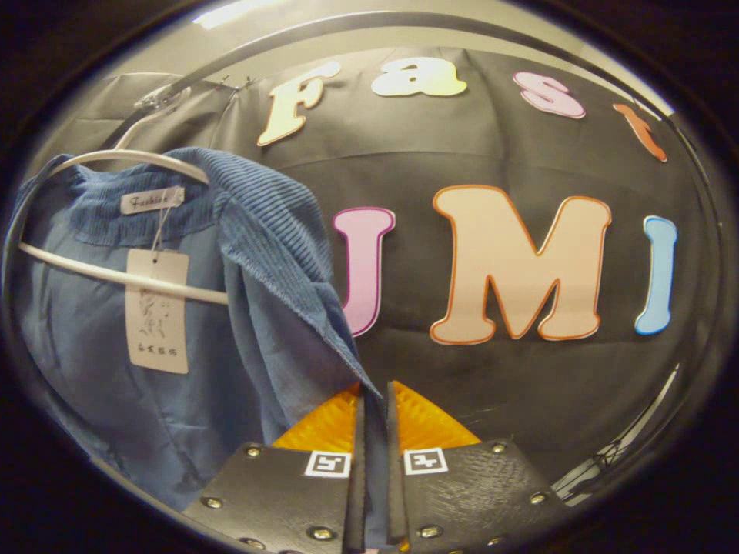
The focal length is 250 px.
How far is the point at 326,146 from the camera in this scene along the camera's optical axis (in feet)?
1.588

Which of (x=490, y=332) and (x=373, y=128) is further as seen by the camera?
(x=373, y=128)

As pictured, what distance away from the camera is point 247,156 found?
57.3 cm

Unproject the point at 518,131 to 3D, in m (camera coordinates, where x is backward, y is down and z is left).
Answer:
(-0.368, -0.355, -0.315)

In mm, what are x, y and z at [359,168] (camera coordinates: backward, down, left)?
(-454, -249, 21)

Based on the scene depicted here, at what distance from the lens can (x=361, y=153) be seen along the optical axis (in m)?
0.454

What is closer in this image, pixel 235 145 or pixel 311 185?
pixel 311 185

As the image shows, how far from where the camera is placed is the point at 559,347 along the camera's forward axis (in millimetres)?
339

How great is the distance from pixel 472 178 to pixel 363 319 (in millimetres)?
353

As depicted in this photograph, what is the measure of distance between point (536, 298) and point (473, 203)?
0.209 meters

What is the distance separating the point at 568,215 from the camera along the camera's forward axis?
324 millimetres

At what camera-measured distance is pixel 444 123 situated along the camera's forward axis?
41.2 centimetres

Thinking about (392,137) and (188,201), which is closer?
(188,201)

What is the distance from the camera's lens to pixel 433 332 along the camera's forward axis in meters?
0.403

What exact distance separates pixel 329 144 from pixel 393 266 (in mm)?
352

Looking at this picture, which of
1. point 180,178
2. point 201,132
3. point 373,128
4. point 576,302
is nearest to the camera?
point 180,178

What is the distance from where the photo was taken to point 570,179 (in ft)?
1.076

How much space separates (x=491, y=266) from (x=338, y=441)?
363 mm

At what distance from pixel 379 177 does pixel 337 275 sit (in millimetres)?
228

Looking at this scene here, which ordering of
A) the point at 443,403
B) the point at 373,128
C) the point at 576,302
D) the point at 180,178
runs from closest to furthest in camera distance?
the point at 180,178, the point at 576,302, the point at 443,403, the point at 373,128

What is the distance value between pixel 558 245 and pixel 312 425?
0.446 metres

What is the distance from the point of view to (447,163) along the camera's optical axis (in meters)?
0.400

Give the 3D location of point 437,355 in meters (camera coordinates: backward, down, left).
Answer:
(-0.406, 0.157, -0.121)
